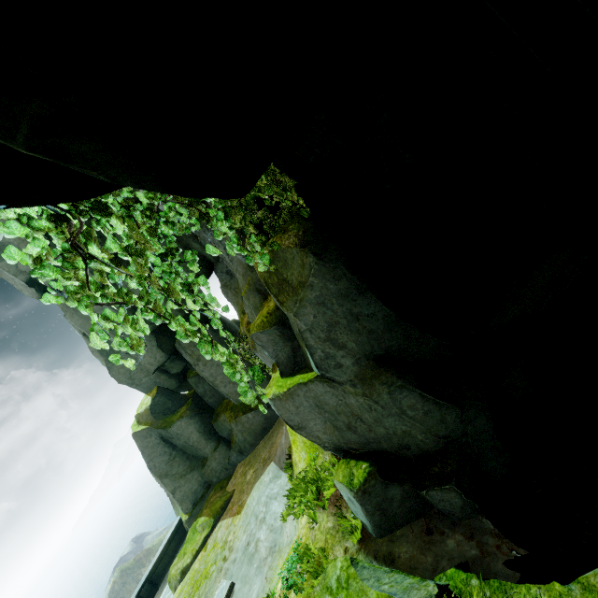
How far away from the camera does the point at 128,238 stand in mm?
3340

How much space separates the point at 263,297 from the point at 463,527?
536 centimetres

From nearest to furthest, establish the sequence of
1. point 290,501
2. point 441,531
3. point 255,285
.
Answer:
point 441,531 → point 255,285 → point 290,501

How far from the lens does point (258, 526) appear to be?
9.91 meters

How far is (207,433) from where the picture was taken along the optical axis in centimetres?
1655

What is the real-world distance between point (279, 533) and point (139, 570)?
49.3 metres

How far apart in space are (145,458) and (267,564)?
10767mm

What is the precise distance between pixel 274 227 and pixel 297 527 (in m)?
7.96

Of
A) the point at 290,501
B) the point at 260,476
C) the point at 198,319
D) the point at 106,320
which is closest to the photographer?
the point at 106,320

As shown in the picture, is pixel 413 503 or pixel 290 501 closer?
pixel 413 503

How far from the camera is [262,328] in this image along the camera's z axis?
5434 millimetres

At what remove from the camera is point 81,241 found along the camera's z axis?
293 cm

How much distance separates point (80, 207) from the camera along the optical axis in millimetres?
3412

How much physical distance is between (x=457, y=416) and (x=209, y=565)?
11.6 m

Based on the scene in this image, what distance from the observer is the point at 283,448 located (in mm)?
11398

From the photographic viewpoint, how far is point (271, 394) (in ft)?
18.8

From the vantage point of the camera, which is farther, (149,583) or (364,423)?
(149,583)

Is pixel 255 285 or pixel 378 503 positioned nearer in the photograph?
pixel 378 503

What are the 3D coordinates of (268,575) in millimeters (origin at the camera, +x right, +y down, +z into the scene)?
(-797, 7250, 7852)

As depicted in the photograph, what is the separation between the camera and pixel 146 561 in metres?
42.2

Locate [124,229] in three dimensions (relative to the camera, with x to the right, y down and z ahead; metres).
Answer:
(-2.03, -0.81, 3.49)

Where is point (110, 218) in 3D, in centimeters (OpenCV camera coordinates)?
(-227, -97, 361)

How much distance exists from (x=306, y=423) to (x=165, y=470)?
14433 mm
